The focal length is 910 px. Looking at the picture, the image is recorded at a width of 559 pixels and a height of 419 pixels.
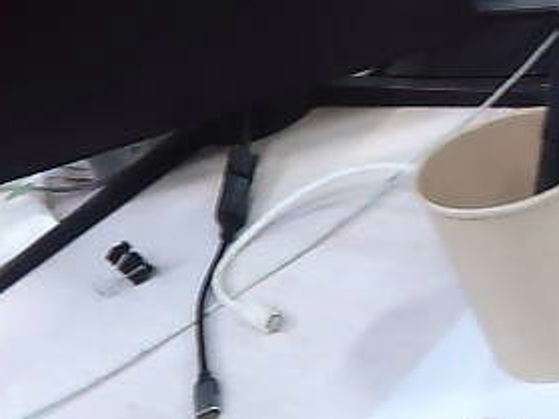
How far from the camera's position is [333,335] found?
0.450m

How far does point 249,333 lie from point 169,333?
0.054m

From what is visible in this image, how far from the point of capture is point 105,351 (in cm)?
51.8

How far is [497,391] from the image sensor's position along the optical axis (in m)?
0.372

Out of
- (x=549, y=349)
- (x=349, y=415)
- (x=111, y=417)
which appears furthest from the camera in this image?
(x=111, y=417)

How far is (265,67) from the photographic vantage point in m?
0.609

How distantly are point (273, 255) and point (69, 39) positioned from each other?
0.201m

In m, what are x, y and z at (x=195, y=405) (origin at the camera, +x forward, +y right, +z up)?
(0.432, -0.040, -0.094)

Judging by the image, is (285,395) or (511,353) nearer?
(511,353)

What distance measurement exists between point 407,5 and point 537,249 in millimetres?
290

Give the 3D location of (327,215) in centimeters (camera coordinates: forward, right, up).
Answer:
(56.1, 3.0, -0.4)

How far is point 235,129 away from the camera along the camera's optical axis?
0.702 metres

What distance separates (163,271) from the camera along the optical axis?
0.575 metres

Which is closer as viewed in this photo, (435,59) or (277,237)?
(277,237)

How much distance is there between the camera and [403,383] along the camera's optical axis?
1.306 feet

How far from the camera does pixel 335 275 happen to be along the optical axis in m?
0.498

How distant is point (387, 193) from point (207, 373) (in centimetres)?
17.4

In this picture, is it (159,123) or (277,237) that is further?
(159,123)

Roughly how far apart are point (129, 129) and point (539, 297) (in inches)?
14.79

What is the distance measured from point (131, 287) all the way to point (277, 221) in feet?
0.328

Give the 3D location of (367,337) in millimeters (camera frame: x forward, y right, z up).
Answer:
(438, 43, -62)

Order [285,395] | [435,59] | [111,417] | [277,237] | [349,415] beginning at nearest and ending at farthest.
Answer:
[349,415] < [285,395] < [111,417] < [277,237] < [435,59]

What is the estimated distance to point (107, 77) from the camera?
62.5 centimetres
